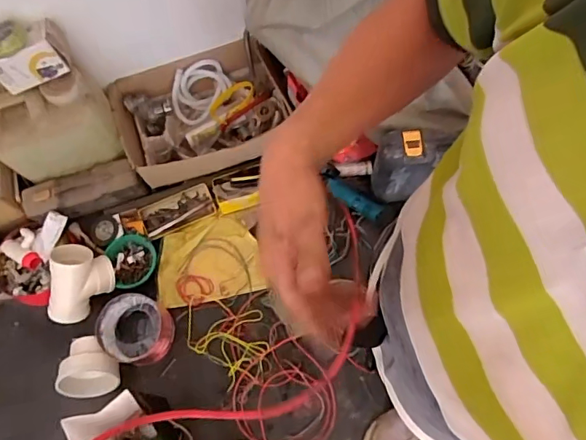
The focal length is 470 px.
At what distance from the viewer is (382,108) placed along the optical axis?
426 mm

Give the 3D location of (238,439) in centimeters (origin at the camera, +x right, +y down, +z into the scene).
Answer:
(-15.2, 61.0, 131.0)

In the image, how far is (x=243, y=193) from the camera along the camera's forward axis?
148.1 centimetres

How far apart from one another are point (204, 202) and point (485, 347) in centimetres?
130.2

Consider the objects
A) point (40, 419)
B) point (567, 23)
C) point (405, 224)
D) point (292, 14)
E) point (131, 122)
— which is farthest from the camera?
point (131, 122)

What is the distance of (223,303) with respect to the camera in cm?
145.0

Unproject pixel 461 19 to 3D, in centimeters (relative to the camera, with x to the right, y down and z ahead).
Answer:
(13.2, -15.8, 37.4)

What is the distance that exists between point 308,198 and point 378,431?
1153 millimetres

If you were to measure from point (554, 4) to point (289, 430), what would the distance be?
1303 millimetres

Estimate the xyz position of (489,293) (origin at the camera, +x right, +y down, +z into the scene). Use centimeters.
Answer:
(12.3, 4.6, 30.0)

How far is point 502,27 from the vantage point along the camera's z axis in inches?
11.63

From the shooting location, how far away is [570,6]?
23.1cm

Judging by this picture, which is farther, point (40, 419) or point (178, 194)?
point (178, 194)

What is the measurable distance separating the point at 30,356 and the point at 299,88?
111.4 cm

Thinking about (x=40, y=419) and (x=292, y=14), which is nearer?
(x=292, y=14)

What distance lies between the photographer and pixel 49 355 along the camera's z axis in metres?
1.381

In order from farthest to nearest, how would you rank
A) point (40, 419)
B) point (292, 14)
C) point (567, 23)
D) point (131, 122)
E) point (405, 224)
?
1. point (131, 122)
2. point (40, 419)
3. point (292, 14)
4. point (405, 224)
5. point (567, 23)

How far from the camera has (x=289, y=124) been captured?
0.382m

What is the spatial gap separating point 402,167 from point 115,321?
0.919 meters

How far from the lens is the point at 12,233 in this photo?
152.1 centimetres

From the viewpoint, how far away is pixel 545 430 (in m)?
0.293

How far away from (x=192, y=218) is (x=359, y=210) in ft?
1.758
